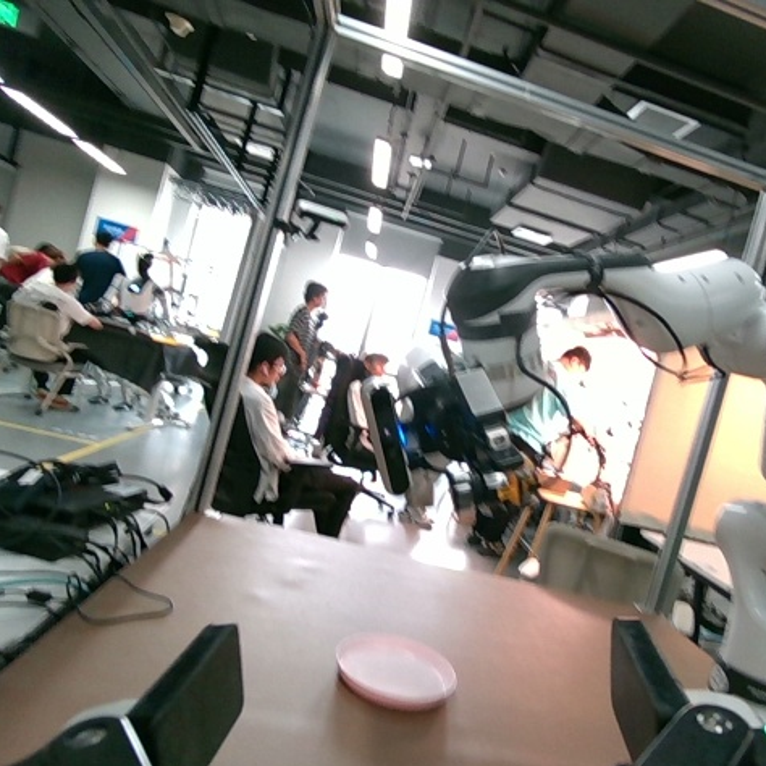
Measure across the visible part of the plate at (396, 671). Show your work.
Physical size ≈ 18.3 cm
Edges: (337, 657), (455, 687)
Size in pixels = √((455 − 337)² + (687 − 657)²) = 122 px
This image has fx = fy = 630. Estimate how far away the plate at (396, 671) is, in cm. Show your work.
Depth = focal length × physical size ÷ size in pixels = 630 × 18.3 ÷ 122 = 94.5 cm
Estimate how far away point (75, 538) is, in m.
1.064
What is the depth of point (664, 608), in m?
1.673
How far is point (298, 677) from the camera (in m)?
0.876
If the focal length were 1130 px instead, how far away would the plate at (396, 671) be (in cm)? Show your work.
Depth = focal length × physical size ÷ size in pixels = 1130 × 18.3 ÷ 122 = 169.5 cm
